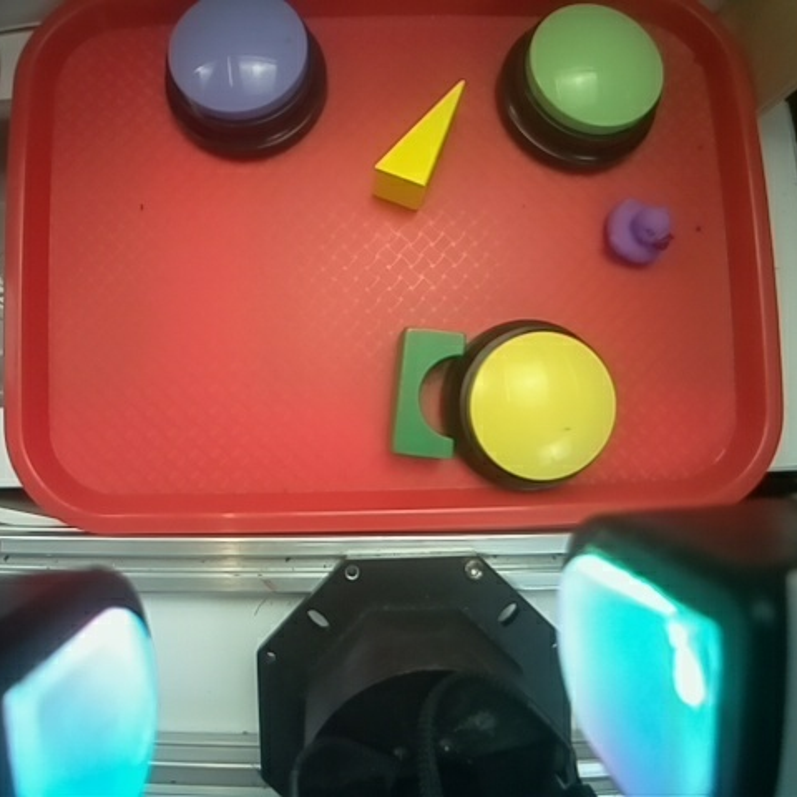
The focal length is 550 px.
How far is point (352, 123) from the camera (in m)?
0.322
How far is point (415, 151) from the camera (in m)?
0.299
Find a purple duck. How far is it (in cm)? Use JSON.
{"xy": [635, 241], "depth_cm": 31.1}
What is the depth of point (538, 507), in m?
0.300
